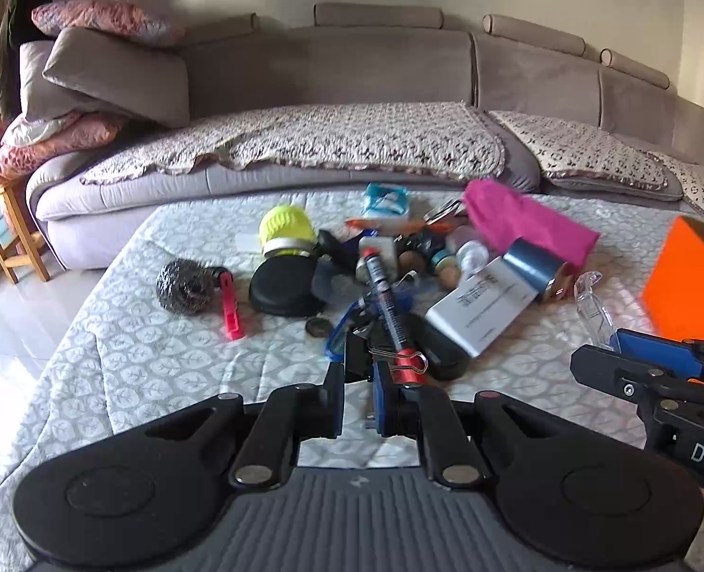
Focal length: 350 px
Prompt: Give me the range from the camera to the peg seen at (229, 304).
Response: Depth: 27.6 cm.

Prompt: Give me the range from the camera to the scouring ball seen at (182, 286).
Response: Depth: 26.1 cm.

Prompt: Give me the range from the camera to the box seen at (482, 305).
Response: Depth: 25.9 cm.

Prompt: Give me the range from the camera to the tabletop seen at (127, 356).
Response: Depth: 24.5 cm.

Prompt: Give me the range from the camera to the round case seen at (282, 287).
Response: Depth: 27.9 cm.

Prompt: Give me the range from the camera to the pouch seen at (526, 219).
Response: Depth: 31.8 cm.

